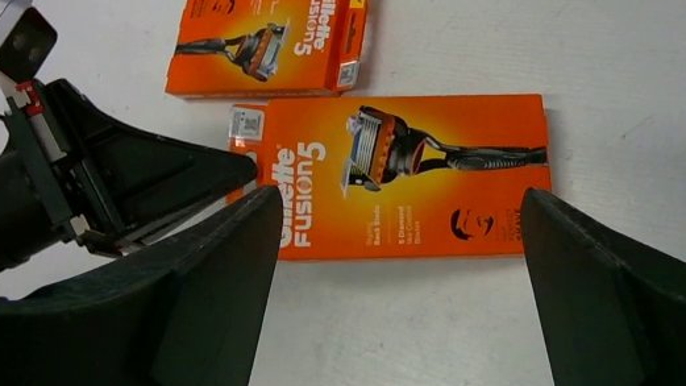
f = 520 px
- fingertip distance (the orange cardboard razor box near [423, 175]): 0.169 meters.
